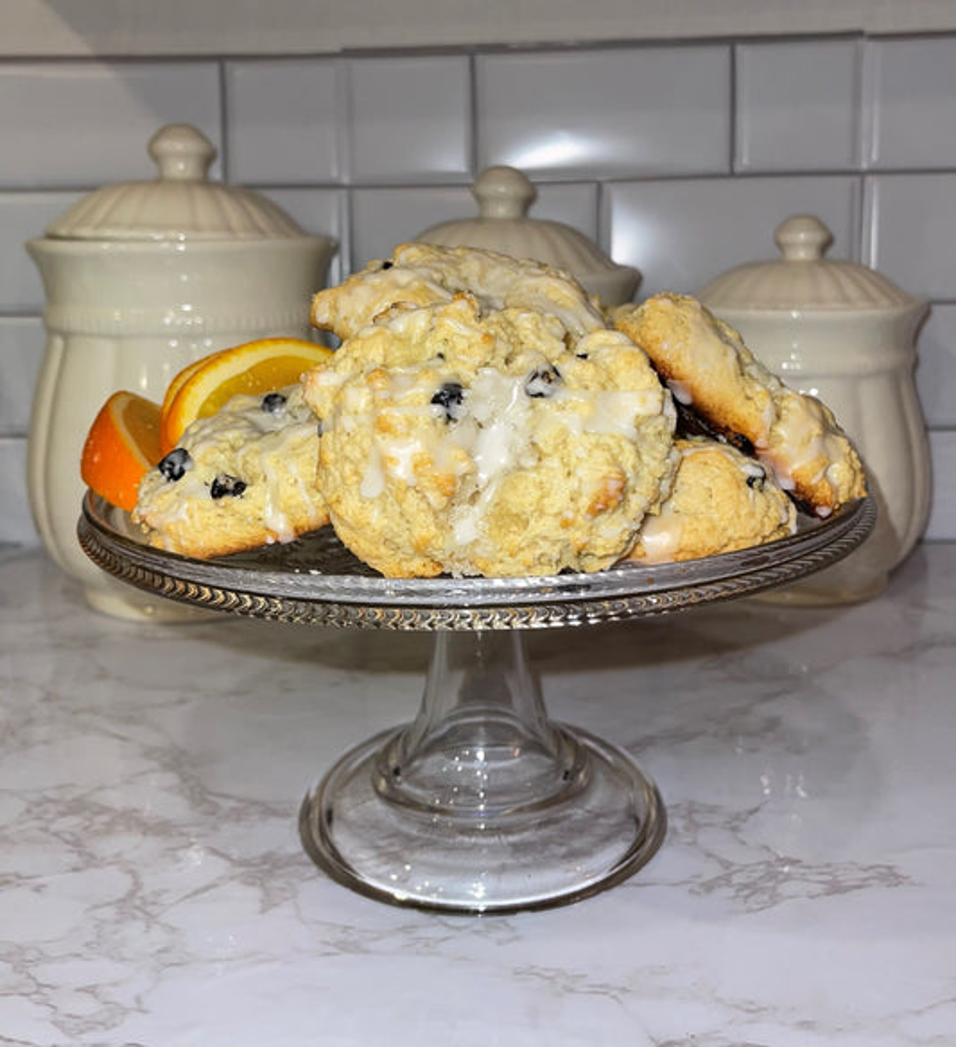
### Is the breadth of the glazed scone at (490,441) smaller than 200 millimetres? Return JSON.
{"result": true}

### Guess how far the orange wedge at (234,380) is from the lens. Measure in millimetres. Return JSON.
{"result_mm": 756}

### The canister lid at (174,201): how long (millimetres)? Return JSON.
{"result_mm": 116}

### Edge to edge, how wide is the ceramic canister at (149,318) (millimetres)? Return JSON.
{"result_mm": 135}

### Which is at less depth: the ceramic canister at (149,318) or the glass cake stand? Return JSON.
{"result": "glass cake stand"}

